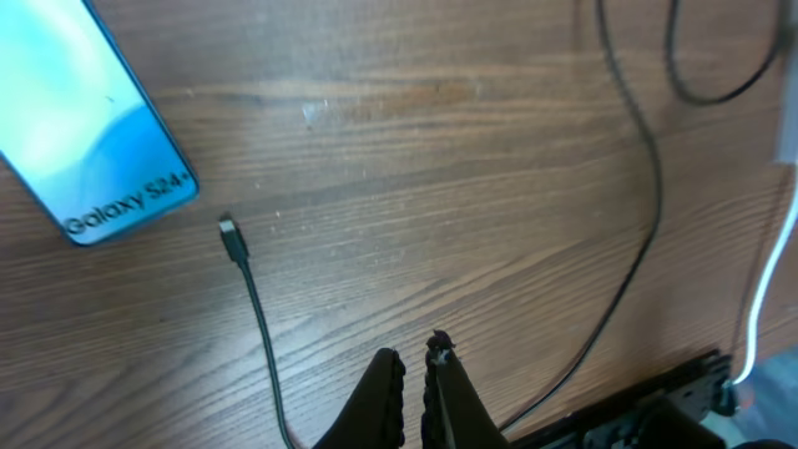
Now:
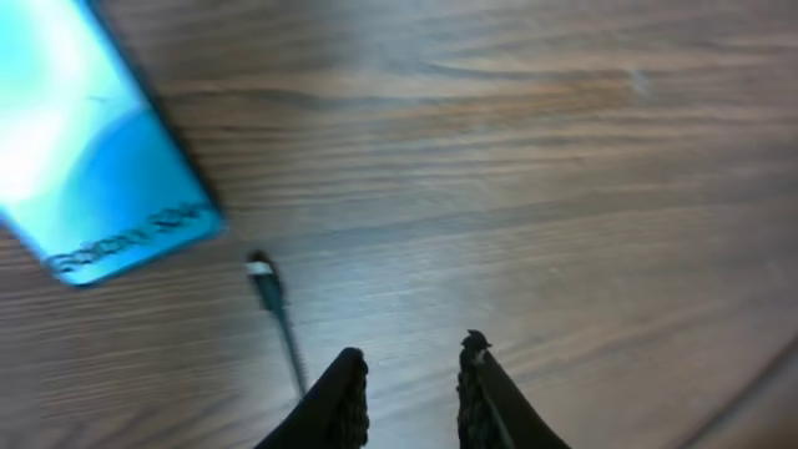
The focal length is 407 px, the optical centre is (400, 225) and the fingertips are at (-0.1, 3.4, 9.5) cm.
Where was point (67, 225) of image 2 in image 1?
[81, 194]
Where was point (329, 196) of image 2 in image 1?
[277, 169]
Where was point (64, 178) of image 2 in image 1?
[81, 159]
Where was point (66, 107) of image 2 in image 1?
[85, 105]
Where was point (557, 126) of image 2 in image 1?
[430, 114]
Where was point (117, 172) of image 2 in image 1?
[121, 153]
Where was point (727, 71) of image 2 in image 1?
[531, 77]
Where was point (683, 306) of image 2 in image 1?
[545, 246]
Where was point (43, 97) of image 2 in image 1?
[67, 97]
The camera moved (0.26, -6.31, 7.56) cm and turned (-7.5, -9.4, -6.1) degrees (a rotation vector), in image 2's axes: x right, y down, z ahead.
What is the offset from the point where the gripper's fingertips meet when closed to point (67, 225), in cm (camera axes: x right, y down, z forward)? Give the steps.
Same point in image 1: (81, 194)
Lens distortion: small
With the camera's turn undone = (81, 194) rotated by (7.5, 9.4, 6.1) degrees = (179, 118)
Disparity in x = 179 - 67 = 112 px
Pixels from centre = 179 - 400 = -221 px
Depth = (focal length * move right - pixels from centre * move ahead) / disparity = (407 * 0.26 - (-221) * 7.56) / 112 = (105.82 - (-1670.76)) / 112 = 1776.58 / 112 = 15.9 cm
Right of the camera: about -13.2 cm
Down from the camera: about 0.0 cm
Offset = (right, down, depth) - fingertips = (-13.2, 0.0, 15.9) - (-0.1, 3.4, 9.5) = (-13.1, -3.4, 6.4) cm
Between the fingers? no
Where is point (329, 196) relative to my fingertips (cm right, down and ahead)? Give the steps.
Same point in image 1: (277, 169)
Lens distortion: small
With the camera's turn undone = (277, 169) rotated by (7.5, 9.4, 6.1) degrees = (354, 107)
Disparity in y = 107 - 196 = -89 px
Pixels from centre = 107 - 225 = -118 px
Depth = (focal length * move down - pixels from centre * move ahead) / disparity = (407 * (-6.31) - (-118) * 7.56) / (-89) = (-2568.17 - (-892.08)) / (-89) = -1676.09 / (-89) = 18.8 cm
Right of the camera = (x - centre x) * depth / focal length = (329 - 400) * 18.8 / 407 = -3.3 cm
Down from the camera = (y - centre y) * depth / focal length = (196 - 225) * 18.8 / 407 = -1.3 cm
Offset = (right, down, depth) - fingertips = (-3.3, -1.3, 18.8) - (-0.1, 3.4, 9.5) = (-3.2, -4.7, 9.3) cm
Between the fingers? no
